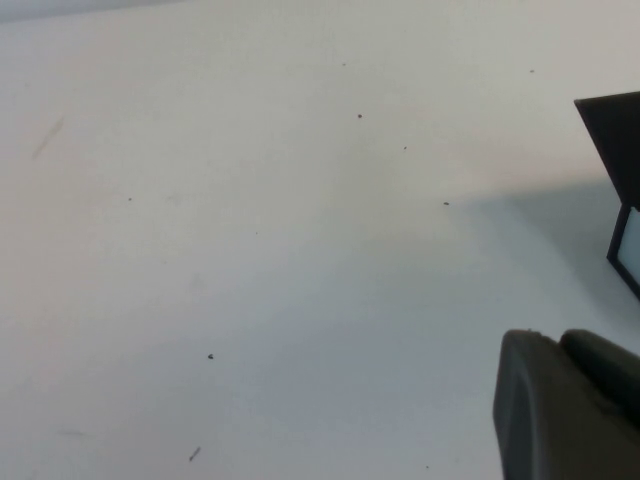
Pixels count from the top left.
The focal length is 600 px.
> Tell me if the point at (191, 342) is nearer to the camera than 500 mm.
yes
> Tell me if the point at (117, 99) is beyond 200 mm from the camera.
yes
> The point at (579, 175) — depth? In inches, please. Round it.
approx. 13 in
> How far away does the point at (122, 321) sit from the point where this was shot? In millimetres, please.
approx. 288 mm
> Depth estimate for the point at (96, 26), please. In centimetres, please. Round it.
approx. 55 cm
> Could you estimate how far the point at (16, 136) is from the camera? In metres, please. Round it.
approx. 0.42 m
